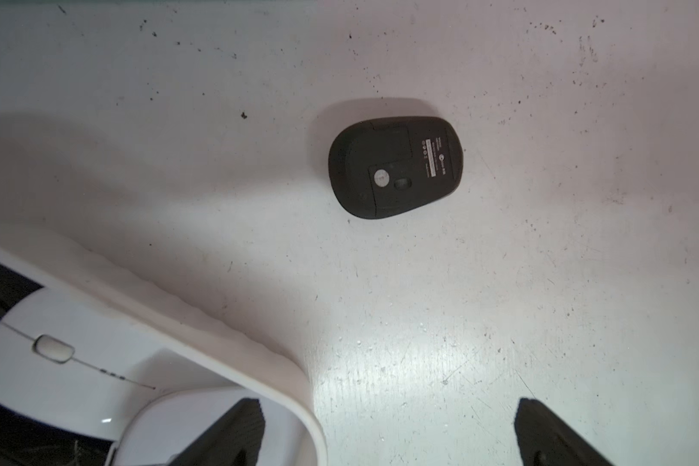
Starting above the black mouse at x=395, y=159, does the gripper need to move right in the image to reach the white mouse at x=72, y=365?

no

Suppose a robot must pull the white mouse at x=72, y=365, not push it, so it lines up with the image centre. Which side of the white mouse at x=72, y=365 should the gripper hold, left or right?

right

